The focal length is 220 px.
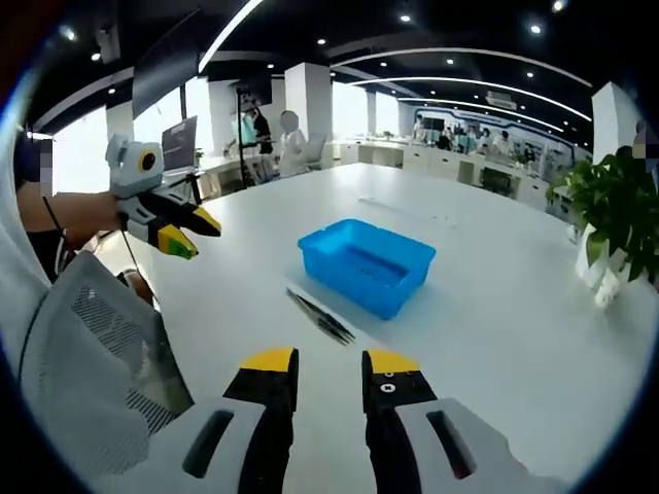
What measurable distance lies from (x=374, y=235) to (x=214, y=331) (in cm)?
28.1

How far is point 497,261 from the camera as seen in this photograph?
0.336 meters

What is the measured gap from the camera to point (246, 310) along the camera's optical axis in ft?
0.879

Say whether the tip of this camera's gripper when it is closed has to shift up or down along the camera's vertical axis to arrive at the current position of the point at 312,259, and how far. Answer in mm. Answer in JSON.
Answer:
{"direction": "up", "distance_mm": 50}

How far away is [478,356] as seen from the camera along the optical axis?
0.184m

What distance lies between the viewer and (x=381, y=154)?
306.7cm

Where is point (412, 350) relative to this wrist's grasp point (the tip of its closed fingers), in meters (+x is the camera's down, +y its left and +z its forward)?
(0.045, -0.083, 0.082)

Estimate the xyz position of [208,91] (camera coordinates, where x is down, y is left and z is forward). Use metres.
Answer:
(-3.040, 2.328, 2.775)

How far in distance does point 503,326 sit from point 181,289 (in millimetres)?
487

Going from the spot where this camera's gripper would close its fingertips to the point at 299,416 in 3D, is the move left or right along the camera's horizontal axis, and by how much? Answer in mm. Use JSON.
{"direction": "left", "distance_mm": 33}

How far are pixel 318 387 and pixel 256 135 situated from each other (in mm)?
2262

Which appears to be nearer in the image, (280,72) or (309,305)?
(309,305)

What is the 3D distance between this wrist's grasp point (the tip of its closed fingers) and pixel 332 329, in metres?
0.119

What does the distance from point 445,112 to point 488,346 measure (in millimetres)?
6044

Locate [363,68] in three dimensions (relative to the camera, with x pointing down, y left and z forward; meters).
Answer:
(-4.112, -0.723, 3.560)

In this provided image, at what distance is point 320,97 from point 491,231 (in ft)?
14.229

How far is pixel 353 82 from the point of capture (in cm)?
406.5

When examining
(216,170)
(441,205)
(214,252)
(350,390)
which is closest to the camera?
(350,390)

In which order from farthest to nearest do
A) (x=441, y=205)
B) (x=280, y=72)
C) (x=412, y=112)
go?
(x=412, y=112) > (x=280, y=72) > (x=441, y=205)

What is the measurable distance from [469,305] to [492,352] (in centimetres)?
8.4

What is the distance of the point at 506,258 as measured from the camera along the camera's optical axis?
0.343 meters

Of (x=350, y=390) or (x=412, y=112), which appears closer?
(x=350, y=390)

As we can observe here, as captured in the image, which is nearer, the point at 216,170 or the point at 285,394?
the point at 285,394

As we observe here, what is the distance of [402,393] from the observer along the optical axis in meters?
0.065

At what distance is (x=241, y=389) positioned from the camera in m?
0.066

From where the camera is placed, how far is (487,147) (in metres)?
3.117

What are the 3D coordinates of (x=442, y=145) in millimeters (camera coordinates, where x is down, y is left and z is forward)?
(-2374, -2469, 4005)
